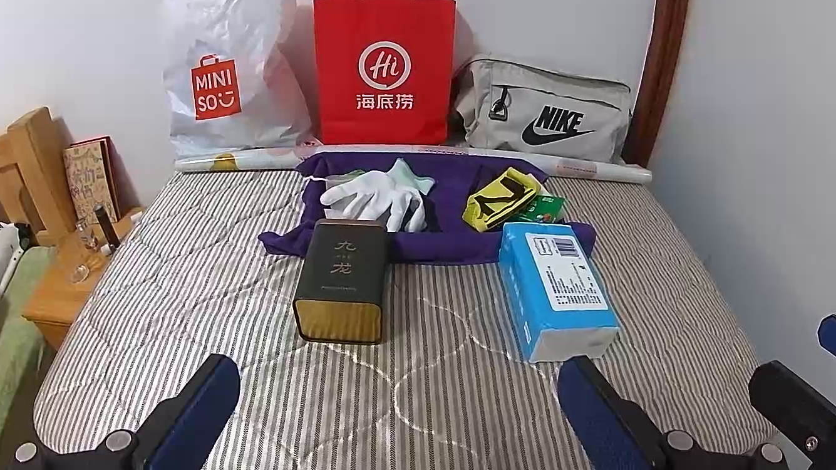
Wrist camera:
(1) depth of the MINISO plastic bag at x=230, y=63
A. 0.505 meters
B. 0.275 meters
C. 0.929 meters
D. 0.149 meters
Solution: A.
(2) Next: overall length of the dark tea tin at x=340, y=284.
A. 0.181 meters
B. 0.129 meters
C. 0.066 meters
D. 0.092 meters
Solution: B.
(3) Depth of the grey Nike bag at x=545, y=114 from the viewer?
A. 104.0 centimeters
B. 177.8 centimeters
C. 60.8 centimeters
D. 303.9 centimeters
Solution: C.
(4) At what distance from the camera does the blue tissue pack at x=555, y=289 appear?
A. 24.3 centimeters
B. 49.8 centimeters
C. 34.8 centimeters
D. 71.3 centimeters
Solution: C.
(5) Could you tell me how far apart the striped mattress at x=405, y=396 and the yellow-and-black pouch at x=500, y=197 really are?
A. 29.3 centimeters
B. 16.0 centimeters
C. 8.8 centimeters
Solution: A.
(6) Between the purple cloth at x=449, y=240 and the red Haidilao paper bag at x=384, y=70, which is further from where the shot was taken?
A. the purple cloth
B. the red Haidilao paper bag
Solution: B.
